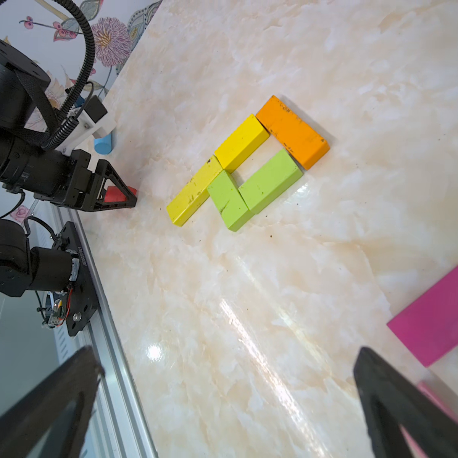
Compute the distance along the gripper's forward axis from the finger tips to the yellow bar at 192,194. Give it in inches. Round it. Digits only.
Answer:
9
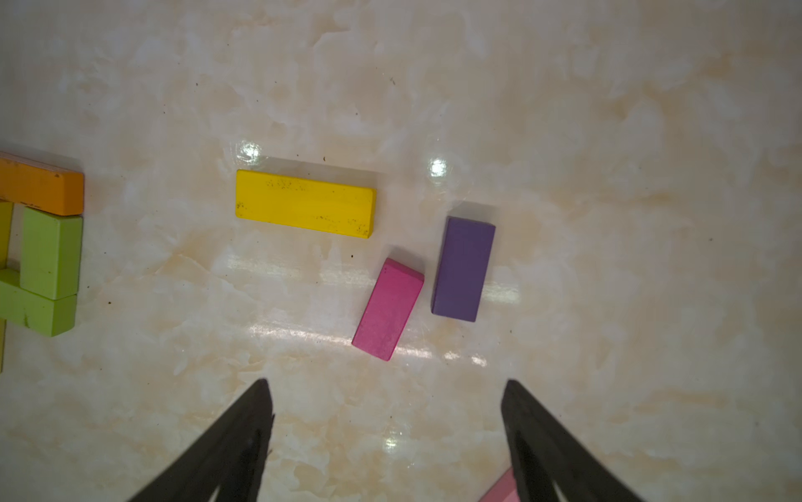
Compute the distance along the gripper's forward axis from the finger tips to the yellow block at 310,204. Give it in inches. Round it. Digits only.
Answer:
4
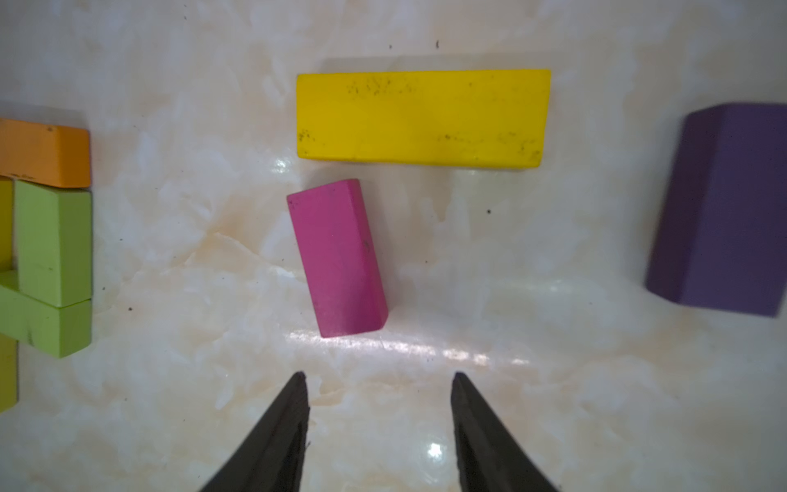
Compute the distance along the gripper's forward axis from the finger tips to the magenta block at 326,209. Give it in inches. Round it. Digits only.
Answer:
2
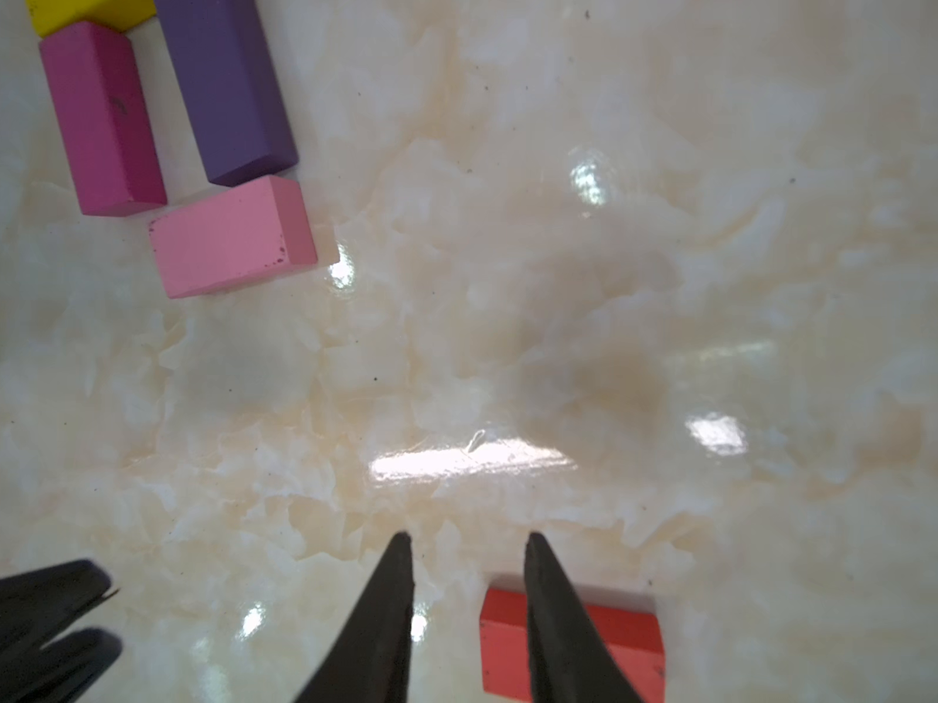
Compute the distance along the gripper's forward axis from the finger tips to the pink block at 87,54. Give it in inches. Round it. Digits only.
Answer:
4
